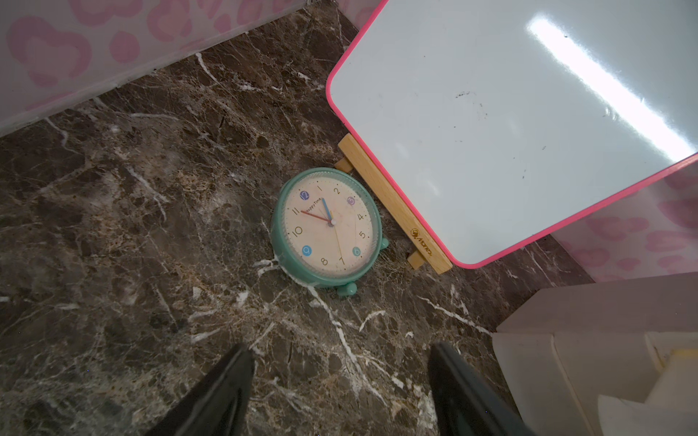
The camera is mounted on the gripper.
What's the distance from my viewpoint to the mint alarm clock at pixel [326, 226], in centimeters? Roughly 26.5 centimeters.
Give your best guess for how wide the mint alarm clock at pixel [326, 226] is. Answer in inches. Roughly 4.7 inches.
